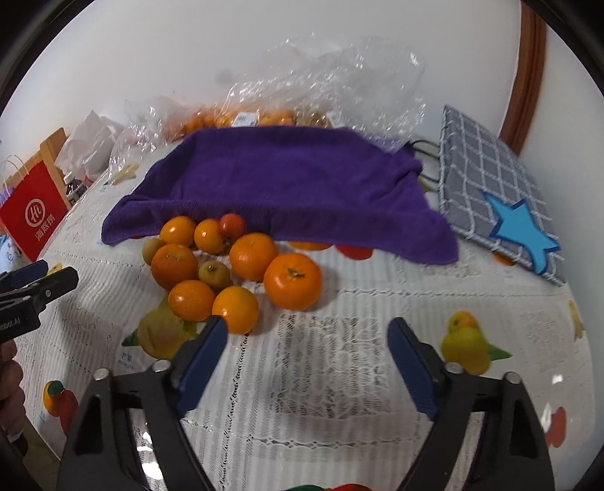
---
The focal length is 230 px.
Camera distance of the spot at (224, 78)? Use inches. 15.7 inches
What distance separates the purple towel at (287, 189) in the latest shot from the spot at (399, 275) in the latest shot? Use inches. 6.1 inches
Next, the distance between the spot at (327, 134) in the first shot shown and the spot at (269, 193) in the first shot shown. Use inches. 6.1 inches
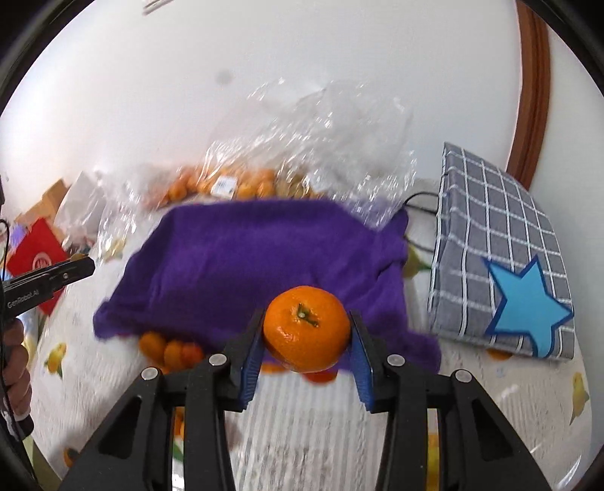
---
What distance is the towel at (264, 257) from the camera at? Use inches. 11.3 inches
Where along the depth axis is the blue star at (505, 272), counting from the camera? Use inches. 8.4 inches
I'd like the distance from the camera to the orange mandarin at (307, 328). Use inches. 4.0 inches
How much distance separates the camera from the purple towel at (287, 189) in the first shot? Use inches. 10.3 inches
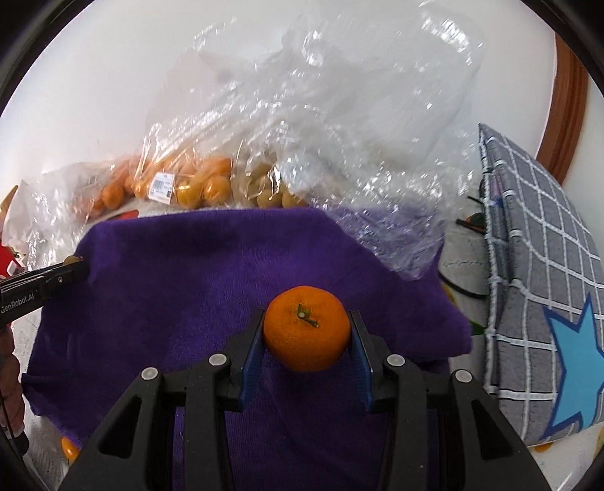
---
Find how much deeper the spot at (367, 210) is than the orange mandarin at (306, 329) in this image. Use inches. 2.5 inches
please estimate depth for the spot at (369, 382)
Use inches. 2.7 inches
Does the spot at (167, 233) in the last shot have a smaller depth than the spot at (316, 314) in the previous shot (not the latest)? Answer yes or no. no
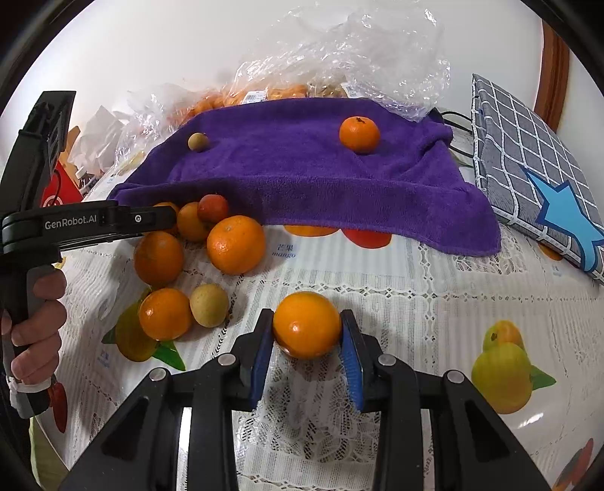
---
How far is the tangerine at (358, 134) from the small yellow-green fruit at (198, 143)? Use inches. 8.0 inches
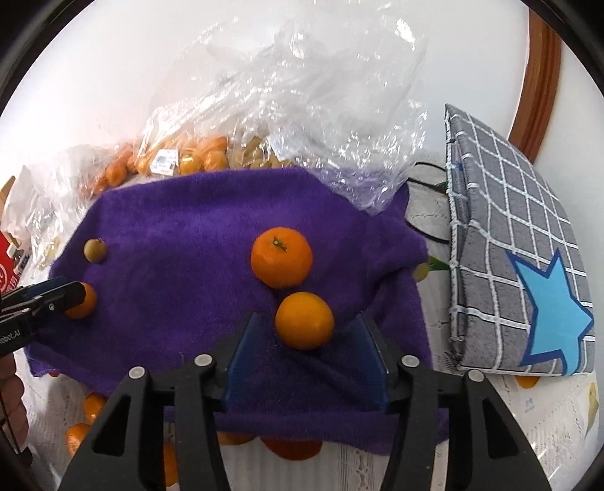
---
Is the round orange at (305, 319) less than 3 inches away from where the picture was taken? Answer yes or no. no
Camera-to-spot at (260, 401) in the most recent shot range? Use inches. 4.6 inches
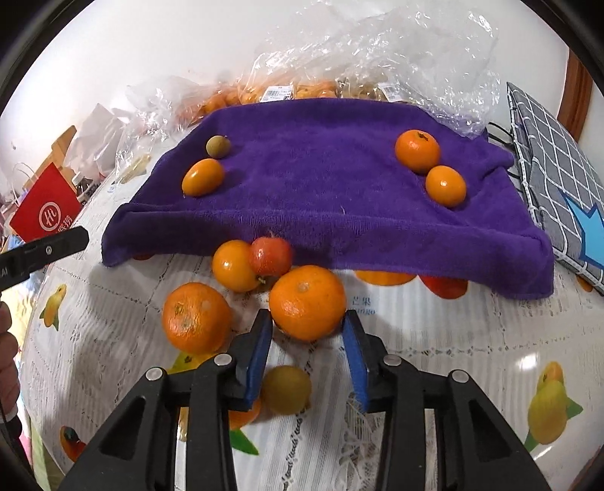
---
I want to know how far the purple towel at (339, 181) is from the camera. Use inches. 7.4 inches
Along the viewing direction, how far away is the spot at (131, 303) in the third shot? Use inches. 6.2 inches
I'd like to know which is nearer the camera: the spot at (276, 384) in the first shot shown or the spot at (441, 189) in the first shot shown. the spot at (276, 384) in the first shot shown
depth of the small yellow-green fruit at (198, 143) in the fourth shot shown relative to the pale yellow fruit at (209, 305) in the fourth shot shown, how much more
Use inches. 5.3 inches
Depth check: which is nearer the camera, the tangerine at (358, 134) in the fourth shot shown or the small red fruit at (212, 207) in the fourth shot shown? the small red fruit
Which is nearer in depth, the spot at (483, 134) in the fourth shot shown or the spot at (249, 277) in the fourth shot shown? the spot at (249, 277) in the fourth shot shown
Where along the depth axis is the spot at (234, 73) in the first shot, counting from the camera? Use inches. 15.4 inches
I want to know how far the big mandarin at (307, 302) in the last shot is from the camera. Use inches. 4.1 inches
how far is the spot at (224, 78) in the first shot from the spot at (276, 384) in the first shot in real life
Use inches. 23.1 inches
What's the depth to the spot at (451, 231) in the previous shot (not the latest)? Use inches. 7.1 inches
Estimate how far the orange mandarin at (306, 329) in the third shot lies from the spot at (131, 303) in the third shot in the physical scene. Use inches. 6.5 inches
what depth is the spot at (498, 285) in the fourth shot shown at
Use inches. 4.9 inches
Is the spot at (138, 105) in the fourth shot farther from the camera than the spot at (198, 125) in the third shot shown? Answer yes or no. yes
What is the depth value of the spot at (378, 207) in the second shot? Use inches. 10.8 inches
